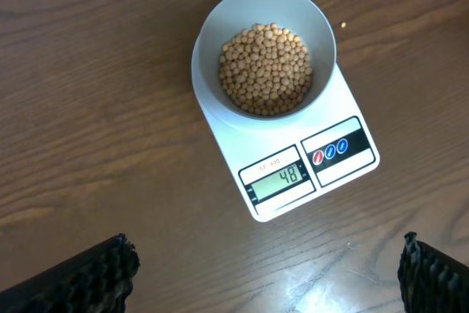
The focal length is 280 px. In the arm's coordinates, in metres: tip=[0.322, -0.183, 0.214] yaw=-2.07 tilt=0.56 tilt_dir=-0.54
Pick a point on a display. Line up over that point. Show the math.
Display: pixel (280, 179)
Spot straight below the gripper: (263, 208)
Error right in the image: about 0.017 m
Error up in the image: about 0.031 m
Image right, in the arm's axes = (cos(yaw), sin(yaw)) = (cos(-2.07), sin(-2.07)) = (-0.479, -0.878)
Image up, in the arm's axes = (-sin(yaw), cos(yaw)) = (0.878, -0.479)
Move = error right * image right + error up * image up = 0.017 * (-0.479, -0.878) + 0.031 * (0.878, -0.479) = (0.019, -0.030) m
Target = tip + move = (0.322, -0.183) + (0.019, -0.030) = (0.341, -0.213) m
Distance to move = sqrt(0.019^2 + (-0.030)^2) = 0.036 m
Lined up before the move (within 0.02 m)? 0.036 >= 0.02, so no
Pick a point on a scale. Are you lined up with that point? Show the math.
Scale: pixel (296, 155)
Spot straight below the gripper: (263, 208)
Error right in the image: about 0.034 m
Error up in the image: about 0.057 m
Image right, in the arm's axes = (cos(yaw), sin(yaw)) = (cos(-2.07), sin(-2.07)) = (-0.479, -0.878)
Image up, in the arm's axes = (-sin(yaw), cos(yaw)) = (0.878, -0.479)
Move = error right * image right + error up * image up = 0.034 * (-0.479, -0.878) + 0.057 * (0.878, -0.479) = (0.034, -0.057) m
Target = tip + move = (0.322, -0.183) + (0.034, -0.057) = (0.356, -0.240) m
Distance to move = sqrt(0.034^2 + (-0.057)^2) = 0.066 m
Lined up (within 0.02 m)? 0.066 >= 0.02, so no
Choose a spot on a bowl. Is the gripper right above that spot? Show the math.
Bowl: pixel (296, 14)
Spot straight below the gripper: (263, 208)
Error right in the image: about 0.028 m
Error up in the image: about 0.184 m
Image right, in the arm's axes = (cos(yaw), sin(yaw)) = (cos(-2.07), sin(-2.07)) = (-0.479, -0.878)
Image up, in the arm's axes = (-sin(yaw), cos(yaw)) = (0.878, -0.479)
Move = error right * image right + error up * image up = 0.028 * (-0.479, -0.878) + 0.184 * (0.878, -0.479) = (0.148, -0.113) m
Target = tip + move = (0.322, -0.183) + (0.148, -0.113) = (0.470, -0.296) m
Distance to move = sqrt(0.148^2 + (-0.113)^2) = 0.186 m
Lined up (within 0.02 m)? 0.186 >= 0.02, so no
